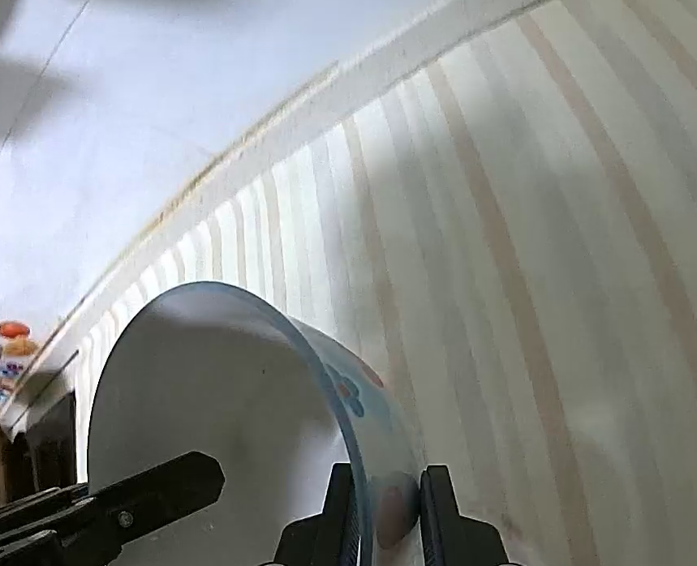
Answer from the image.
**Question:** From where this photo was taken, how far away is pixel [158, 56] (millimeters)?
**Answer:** 338 millimeters

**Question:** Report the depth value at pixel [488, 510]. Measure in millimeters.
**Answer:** 246 millimeters

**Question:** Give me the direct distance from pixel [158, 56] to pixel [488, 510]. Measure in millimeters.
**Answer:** 386 millimeters

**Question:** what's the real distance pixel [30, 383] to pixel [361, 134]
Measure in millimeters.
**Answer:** 753 millimeters

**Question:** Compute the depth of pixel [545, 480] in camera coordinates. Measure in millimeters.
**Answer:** 232 millimeters

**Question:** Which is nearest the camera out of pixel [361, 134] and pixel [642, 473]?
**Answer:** pixel [642, 473]

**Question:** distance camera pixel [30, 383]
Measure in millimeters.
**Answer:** 766 millimeters

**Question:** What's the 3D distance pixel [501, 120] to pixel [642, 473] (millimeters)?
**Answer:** 237 millimeters

